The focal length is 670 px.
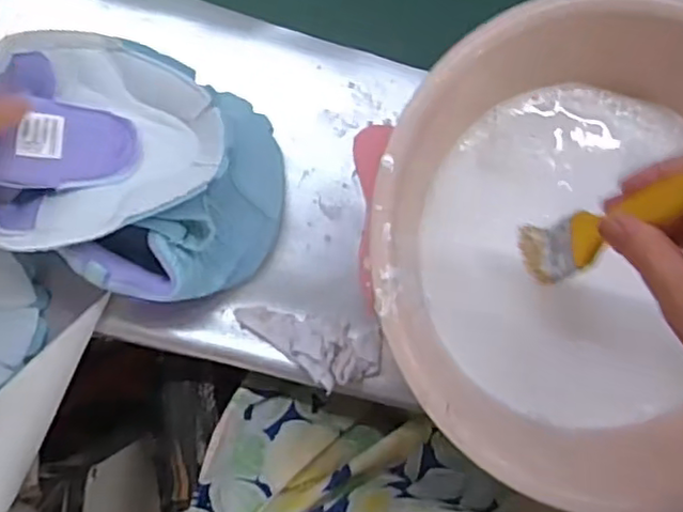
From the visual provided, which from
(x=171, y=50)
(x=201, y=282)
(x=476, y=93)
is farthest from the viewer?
(x=171, y=50)

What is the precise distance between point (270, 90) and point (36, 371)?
0.816 ft

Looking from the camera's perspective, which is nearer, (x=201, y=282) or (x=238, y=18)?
(x=201, y=282)

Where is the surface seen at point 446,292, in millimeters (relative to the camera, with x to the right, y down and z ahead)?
(76, 25, 470)

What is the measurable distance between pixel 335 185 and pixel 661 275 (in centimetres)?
27.1

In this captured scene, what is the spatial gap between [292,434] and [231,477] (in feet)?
0.168

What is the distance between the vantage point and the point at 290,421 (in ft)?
1.748

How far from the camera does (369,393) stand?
0.489 m

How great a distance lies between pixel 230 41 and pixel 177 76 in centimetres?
8.0

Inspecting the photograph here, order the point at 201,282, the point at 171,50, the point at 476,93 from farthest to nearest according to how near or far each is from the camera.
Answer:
1. the point at 171,50
2. the point at 201,282
3. the point at 476,93

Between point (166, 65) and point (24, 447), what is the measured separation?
263mm

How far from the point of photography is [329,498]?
501 millimetres

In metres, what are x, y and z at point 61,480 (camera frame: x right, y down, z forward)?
(-0.185, 0.151, 0.499)

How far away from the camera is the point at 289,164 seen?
20.27 inches

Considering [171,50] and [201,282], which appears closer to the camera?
[201,282]

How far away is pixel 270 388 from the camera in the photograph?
543mm

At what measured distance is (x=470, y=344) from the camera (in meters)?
0.475

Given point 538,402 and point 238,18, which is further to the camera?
point 238,18

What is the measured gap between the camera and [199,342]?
502 mm

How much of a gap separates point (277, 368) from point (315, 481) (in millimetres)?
90

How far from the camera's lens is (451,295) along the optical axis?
471mm

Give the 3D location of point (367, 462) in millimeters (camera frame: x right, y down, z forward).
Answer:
(22, 154, 515)

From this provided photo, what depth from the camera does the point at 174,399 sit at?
22.41 inches
